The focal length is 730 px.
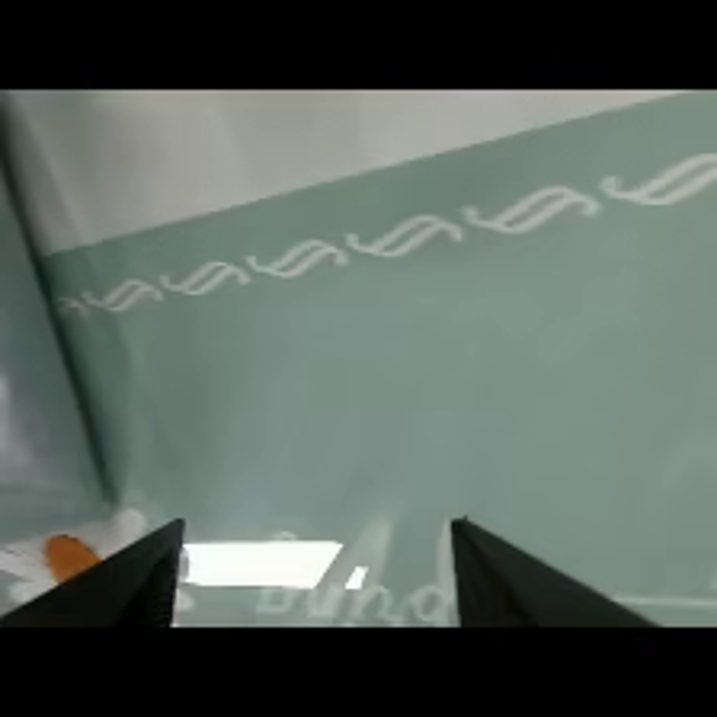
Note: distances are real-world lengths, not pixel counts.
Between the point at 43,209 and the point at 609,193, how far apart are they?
18.2 centimetres

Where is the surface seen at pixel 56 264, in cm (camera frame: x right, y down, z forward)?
(-9.1, -4.9, 26.1)

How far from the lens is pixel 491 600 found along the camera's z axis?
0.546 feet

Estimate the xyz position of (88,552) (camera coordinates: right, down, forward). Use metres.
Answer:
(-0.097, 0.066, 0.319)

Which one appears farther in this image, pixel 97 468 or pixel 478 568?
pixel 97 468

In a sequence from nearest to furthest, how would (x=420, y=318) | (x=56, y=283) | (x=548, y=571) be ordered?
(x=548, y=571)
(x=420, y=318)
(x=56, y=283)

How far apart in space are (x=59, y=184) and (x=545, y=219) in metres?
0.16

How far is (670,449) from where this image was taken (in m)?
0.20

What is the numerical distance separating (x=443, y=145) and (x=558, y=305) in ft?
0.17

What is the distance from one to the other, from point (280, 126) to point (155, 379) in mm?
101

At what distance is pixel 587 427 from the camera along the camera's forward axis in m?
0.20

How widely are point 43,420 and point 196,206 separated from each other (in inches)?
4.59

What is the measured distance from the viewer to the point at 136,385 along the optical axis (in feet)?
0.88

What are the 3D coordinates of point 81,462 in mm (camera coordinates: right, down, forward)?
(-92, 25, 294)

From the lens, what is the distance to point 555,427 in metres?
0.21

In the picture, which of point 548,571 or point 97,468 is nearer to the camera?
point 548,571

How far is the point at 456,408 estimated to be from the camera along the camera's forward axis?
0.717 feet

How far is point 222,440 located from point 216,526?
0.129 feet

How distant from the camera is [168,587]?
7.11 inches

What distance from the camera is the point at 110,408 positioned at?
0.28 meters

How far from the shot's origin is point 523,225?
0.19m

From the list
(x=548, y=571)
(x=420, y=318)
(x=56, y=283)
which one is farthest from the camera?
(x=56, y=283)

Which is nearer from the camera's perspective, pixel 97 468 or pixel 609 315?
pixel 609 315
